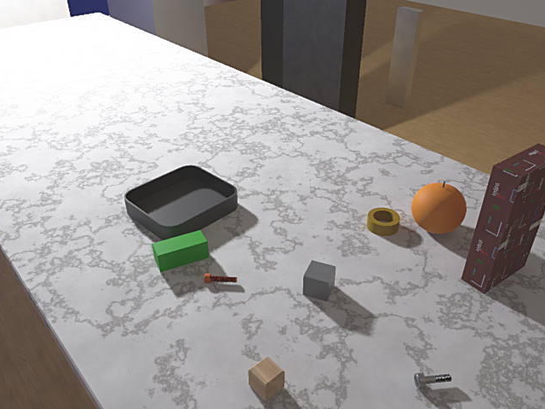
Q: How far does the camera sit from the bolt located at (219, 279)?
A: Roughly 0.642m.
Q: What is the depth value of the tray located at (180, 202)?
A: Roughly 0.802m.
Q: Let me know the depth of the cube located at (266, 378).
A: Roughly 0.495m.
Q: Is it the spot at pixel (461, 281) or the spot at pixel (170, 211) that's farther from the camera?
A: The spot at pixel (170, 211).
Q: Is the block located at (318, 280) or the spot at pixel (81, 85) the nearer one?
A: The block located at (318, 280).
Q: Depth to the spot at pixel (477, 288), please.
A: Roughly 0.635m.
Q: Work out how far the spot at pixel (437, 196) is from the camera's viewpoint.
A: Roughly 0.697m.
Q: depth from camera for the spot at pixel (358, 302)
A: Roughly 0.618m.
